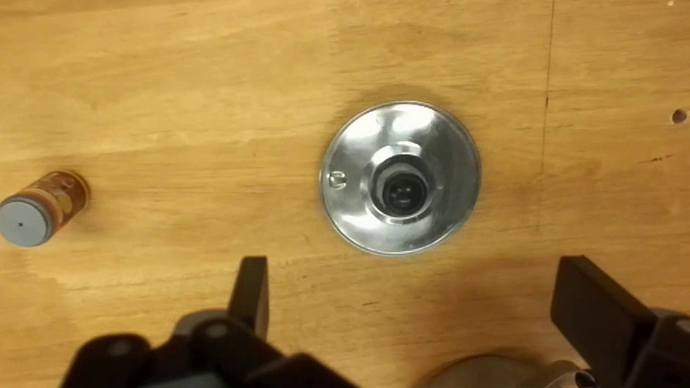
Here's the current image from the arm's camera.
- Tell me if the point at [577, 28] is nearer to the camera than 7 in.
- No
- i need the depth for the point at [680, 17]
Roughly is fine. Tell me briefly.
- Maybe 12 in.
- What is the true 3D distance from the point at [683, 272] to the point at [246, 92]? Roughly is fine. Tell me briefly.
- Straight line: 12 in.
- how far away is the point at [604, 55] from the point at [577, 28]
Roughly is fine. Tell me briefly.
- Straight line: 1 in.
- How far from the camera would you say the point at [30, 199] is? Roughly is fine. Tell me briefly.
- 10 in from the camera.
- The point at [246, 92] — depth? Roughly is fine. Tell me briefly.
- Somewhere near 12 in.
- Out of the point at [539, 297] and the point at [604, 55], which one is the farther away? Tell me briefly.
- Probably the point at [539, 297].
